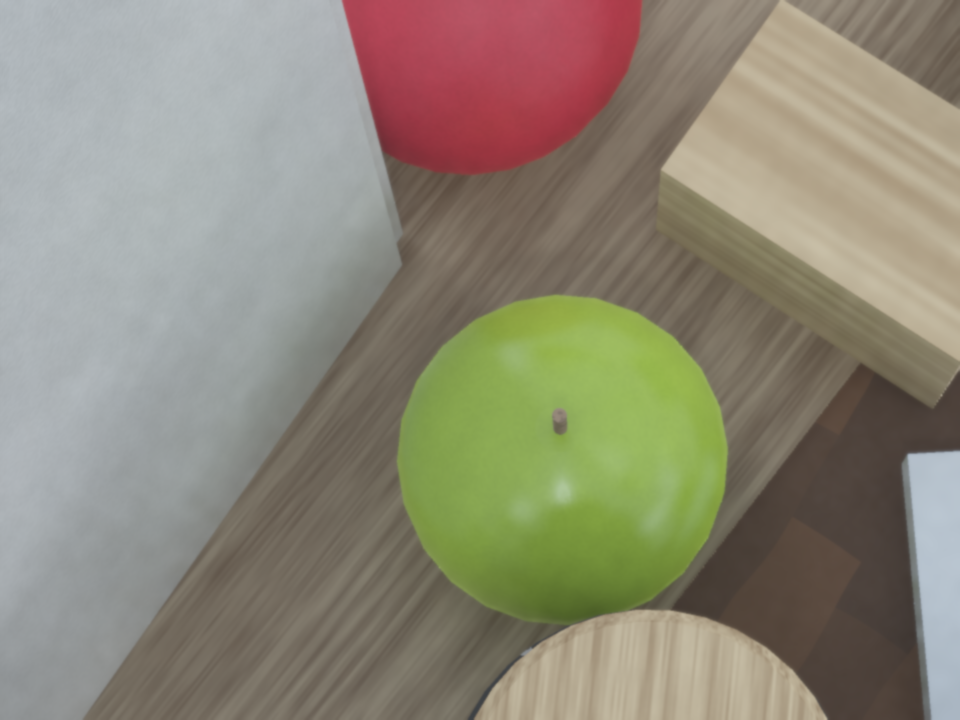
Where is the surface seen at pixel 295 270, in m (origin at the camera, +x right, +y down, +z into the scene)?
(-0.032, -0.015, 0.424)

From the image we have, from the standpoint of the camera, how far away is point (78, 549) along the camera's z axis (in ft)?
1.328

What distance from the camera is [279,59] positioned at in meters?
0.352

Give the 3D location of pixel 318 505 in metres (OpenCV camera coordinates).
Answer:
(-0.031, 0.028, 0.482)

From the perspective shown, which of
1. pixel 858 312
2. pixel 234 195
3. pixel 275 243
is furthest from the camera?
pixel 858 312

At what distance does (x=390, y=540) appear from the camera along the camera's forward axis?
1.574ft

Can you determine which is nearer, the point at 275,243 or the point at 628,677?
the point at 628,677

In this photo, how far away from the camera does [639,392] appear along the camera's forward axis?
431mm

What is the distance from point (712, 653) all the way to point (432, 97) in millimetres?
131

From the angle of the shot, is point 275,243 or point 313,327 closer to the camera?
point 275,243

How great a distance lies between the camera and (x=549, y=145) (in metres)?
0.462

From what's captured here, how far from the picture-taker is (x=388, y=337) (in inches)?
19.26

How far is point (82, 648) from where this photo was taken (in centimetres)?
44.4

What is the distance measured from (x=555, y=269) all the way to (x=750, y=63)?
0.198ft

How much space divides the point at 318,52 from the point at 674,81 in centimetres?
14.7

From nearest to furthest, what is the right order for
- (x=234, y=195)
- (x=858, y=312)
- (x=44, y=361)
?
(x=44, y=361) → (x=234, y=195) → (x=858, y=312)

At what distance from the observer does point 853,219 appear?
45.1 centimetres

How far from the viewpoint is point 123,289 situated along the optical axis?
349mm

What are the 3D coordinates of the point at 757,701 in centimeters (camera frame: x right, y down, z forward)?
(4.0, 4.9, 35.6)

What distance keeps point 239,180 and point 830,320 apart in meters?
0.147

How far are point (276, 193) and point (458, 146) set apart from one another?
0.073 metres

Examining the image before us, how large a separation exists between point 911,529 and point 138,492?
0.150 m
